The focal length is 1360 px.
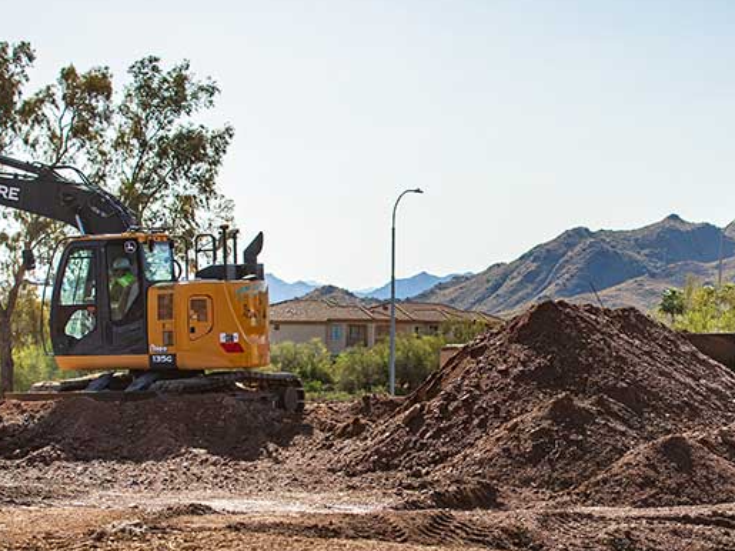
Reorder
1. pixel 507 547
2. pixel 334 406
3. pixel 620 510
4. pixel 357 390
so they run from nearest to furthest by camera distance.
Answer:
pixel 507 547, pixel 620 510, pixel 334 406, pixel 357 390

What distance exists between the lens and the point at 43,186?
24.3m

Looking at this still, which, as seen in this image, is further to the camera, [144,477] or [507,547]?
[144,477]

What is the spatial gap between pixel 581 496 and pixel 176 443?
6771 mm

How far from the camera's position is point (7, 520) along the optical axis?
44.1 ft

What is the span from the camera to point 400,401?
23.9 meters

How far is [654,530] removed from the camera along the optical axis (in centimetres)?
1363

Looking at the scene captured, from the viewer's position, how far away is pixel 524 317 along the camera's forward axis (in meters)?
20.8

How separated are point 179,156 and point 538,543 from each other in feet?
101

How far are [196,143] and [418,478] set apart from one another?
2600cm

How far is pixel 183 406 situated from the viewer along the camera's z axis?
2133cm

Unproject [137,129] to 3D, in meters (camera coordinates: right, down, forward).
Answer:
(-6.97, -4.45, 42.00)

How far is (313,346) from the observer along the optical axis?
69.6 m

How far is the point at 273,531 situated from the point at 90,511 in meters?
2.62

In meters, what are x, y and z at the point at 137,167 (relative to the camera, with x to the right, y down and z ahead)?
(-6.95, -3.27, 41.86)

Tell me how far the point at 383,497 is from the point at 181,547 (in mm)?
5222

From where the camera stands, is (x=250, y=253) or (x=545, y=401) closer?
(x=545, y=401)

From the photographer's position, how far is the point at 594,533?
43.4 ft

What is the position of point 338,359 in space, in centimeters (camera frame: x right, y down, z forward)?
(-126, 371, 6073)

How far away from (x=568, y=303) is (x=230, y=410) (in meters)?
5.54

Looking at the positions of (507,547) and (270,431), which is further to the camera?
(270,431)

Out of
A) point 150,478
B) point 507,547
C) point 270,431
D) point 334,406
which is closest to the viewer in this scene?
point 507,547

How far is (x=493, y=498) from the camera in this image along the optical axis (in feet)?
52.0
